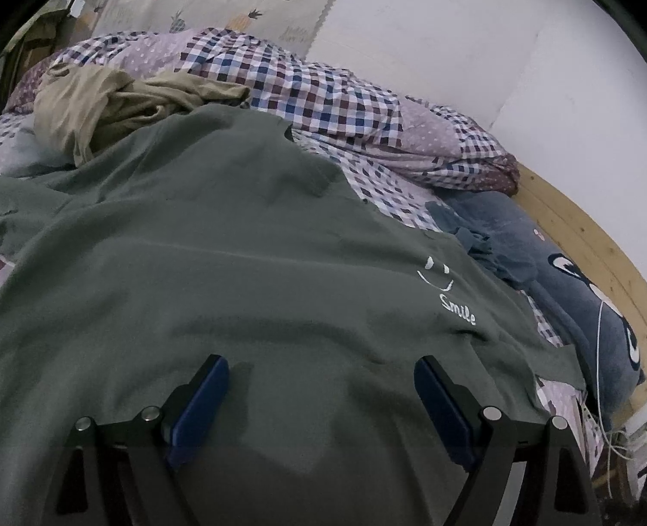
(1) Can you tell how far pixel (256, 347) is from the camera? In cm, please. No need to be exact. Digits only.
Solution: 13
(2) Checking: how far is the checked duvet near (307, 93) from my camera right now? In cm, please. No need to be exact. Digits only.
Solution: 59
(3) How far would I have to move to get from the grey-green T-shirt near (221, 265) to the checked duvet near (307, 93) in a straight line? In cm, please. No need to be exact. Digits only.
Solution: 62
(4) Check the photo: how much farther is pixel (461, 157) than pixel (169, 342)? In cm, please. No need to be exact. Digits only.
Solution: 67
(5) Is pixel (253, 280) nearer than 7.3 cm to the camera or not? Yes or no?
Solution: No
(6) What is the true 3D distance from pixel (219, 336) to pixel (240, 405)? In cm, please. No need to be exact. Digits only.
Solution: 4
